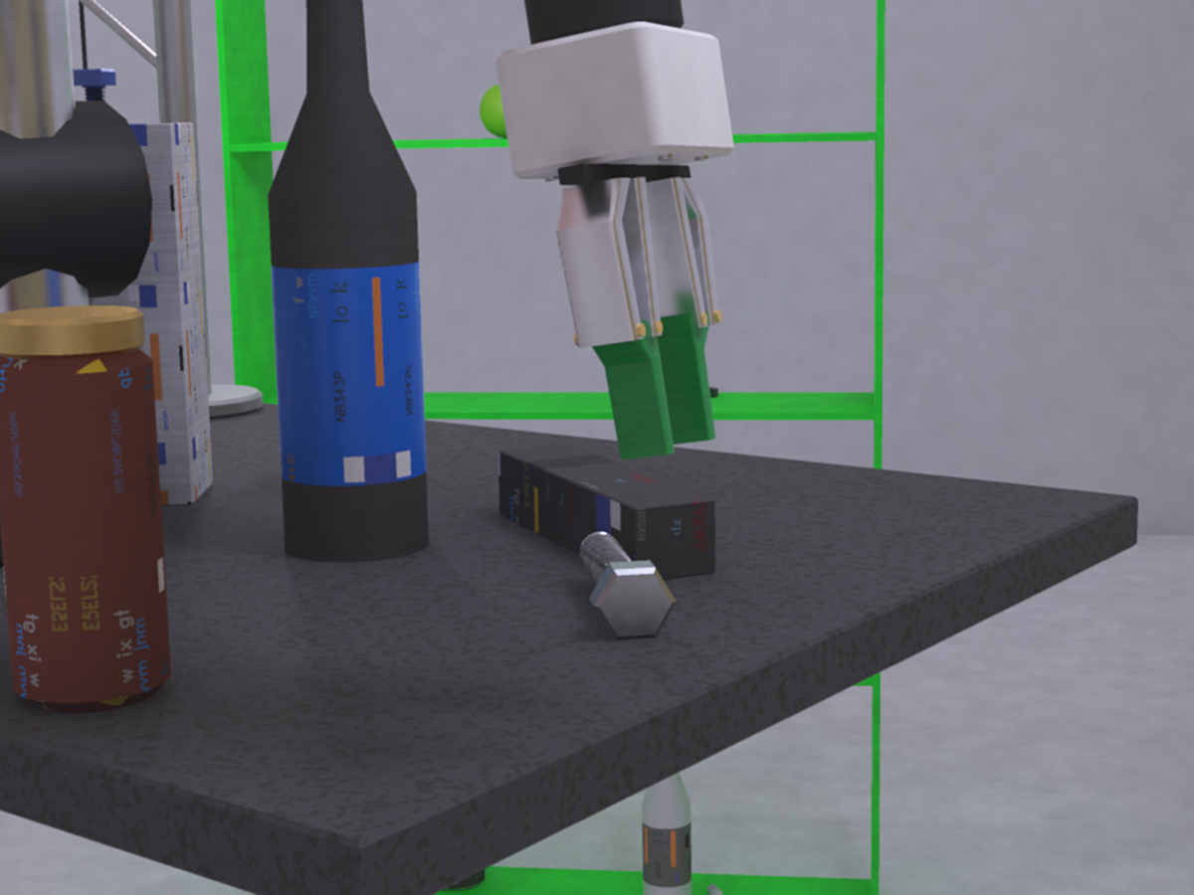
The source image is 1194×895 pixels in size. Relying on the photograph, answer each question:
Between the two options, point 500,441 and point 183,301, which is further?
point 500,441

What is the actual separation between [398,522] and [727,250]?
3.495 m

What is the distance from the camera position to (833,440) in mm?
4465

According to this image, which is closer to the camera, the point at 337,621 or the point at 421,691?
the point at 421,691

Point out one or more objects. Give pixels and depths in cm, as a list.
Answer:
- jar [82, 509]: 71.8 cm

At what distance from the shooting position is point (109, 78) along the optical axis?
1.567m

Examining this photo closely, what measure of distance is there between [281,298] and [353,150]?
8.4 centimetres

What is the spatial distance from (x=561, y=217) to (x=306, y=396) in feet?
1.144

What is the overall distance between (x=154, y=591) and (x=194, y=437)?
16.11 inches

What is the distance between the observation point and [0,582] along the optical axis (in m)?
0.950

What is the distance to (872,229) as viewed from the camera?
4.369m

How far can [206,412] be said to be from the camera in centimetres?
117.9

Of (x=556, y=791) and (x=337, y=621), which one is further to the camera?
(x=337, y=621)

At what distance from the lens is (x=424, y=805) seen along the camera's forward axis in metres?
0.631

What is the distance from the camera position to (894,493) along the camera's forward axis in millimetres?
1126

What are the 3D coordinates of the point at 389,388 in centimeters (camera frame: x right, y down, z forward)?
(-10.5, -3.0, 97.0)

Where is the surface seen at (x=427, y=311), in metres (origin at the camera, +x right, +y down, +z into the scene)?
(-0.403, -0.322, 4.539)

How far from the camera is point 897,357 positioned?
4412 millimetres
